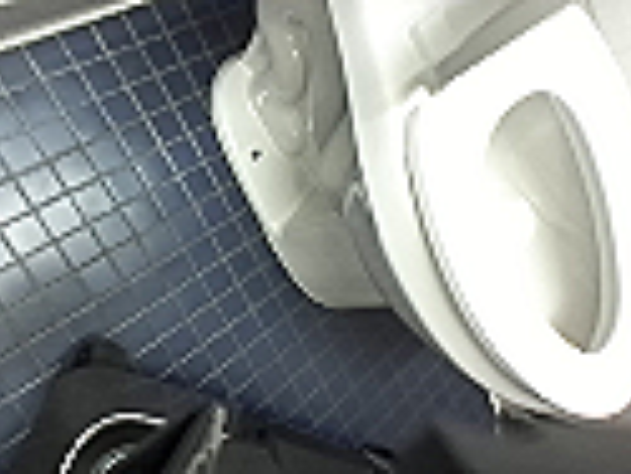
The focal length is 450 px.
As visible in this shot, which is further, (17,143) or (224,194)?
(224,194)

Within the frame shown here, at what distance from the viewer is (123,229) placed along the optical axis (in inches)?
27.10

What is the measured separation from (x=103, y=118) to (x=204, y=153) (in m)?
0.17

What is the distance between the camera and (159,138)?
2.379 ft

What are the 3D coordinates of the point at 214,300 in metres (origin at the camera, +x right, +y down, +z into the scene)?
(-0.174, 0.109, 0.764)

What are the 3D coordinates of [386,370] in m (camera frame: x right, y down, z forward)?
(0.149, 0.285, 0.966)

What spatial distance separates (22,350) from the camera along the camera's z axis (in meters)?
0.61

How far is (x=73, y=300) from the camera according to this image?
64.3 centimetres

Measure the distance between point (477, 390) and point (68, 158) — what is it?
1026 millimetres

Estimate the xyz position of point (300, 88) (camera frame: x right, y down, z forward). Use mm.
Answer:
(-24, -225, 688)

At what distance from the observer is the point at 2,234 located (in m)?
0.60

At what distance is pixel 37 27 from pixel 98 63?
8.9cm

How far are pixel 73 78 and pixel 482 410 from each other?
1123mm

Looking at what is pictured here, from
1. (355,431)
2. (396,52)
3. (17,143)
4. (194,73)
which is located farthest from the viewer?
(355,431)

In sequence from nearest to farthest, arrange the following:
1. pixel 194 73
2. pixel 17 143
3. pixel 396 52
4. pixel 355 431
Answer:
pixel 396 52 → pixel 17 143 → pixel 194 73 → pixel 355 431

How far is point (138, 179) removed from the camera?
70.4 centimetres

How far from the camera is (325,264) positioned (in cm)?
73.4

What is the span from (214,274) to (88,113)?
322mm

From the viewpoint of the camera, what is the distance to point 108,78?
2.248 ft

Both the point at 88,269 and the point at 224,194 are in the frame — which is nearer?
the point at 88,269

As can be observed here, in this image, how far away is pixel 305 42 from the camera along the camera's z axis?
631 mm

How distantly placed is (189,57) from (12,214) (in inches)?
14.88

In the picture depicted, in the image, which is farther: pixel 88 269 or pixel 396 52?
pixel 88 269
